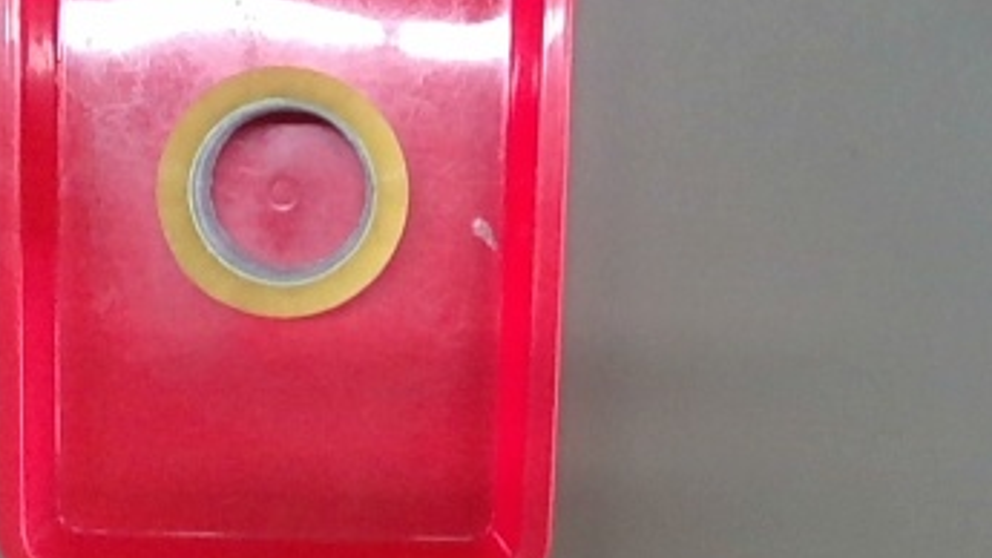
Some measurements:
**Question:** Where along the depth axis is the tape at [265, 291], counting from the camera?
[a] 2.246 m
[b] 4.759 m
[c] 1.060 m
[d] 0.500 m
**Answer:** [d] 0.500 m

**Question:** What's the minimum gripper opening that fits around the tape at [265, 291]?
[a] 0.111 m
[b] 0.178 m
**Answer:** [a] 0.111 m

